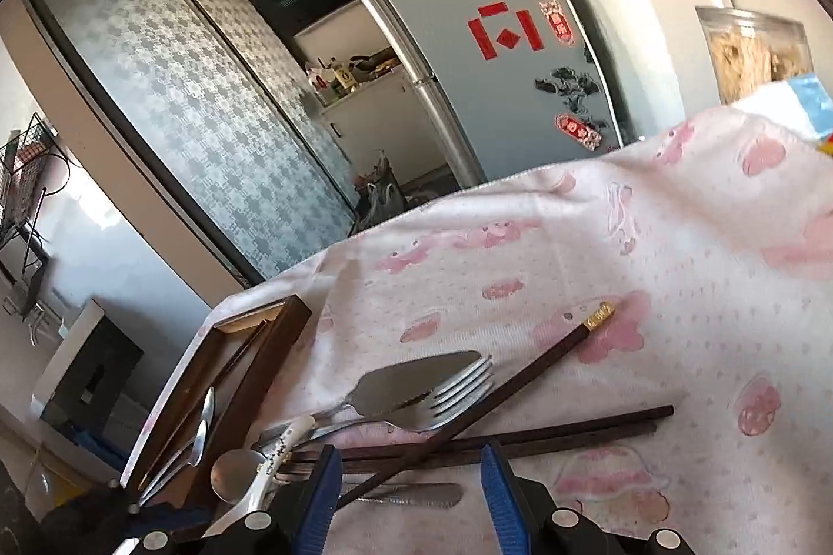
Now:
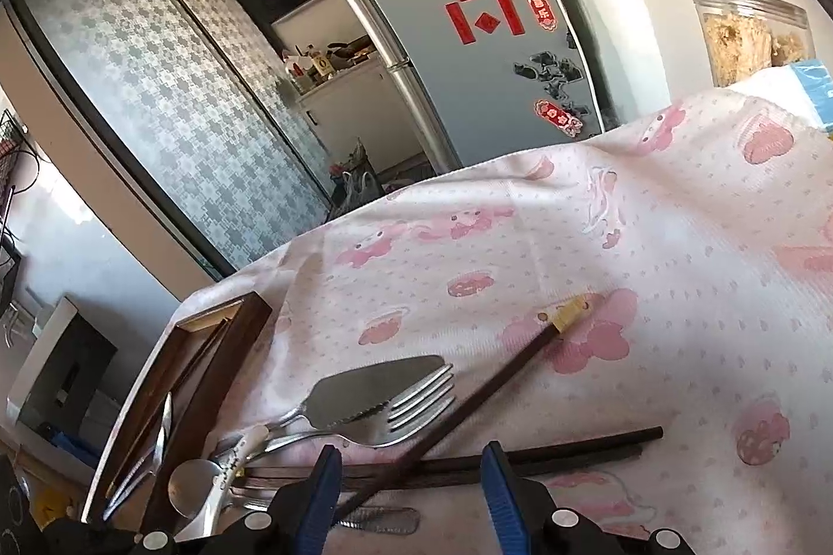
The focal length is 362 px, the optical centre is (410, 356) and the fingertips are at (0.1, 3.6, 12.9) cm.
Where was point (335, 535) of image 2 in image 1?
[381, 511]
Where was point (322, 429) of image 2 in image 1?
[368, 417]
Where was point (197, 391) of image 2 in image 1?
[241, 385]
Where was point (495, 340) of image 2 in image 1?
[527, 337]
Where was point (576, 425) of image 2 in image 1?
[600, 406]
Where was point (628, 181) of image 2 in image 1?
[642, 195]
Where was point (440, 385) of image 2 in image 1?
[479, 375]
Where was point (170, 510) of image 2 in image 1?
[212, 496]
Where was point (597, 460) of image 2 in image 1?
[618, 435]
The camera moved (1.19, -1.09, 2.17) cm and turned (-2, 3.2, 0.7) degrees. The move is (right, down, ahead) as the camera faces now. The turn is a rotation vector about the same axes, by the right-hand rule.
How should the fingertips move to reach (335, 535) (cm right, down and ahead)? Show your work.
In image 1: (381, 511)
Lens distortion: too large to triangulate
Estimated depth ≈ 15.5 cm
Right of the camera ≈ -3.6 cm
Down from the camera ≈ 8.6 cm
From the fingertips = (right, down, depth) - fingertips = (-3.6, 8.6, 15.5) - (0.1, 3.6, 12.9) = (-3.7, 5.0, 2.6) cm
Would the fingertips close on that exact spot? no
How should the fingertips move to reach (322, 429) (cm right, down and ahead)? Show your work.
In image 1: (368, 417)
Lens distortion: too large to triangulate
Estimated depth ≈ 19.6 cm
Right of the camera ≈ -4.9 cm
Down from the camera ≈ 4.1 cm
From the fingertips = (right, down, depth) - fingertips = (-4.9, 4.1, 19.6) - (0.1, 3.6, 12.9) = (-5.0, 0.5, 6.7) cm
Would the fingertips close on that exact spot? no
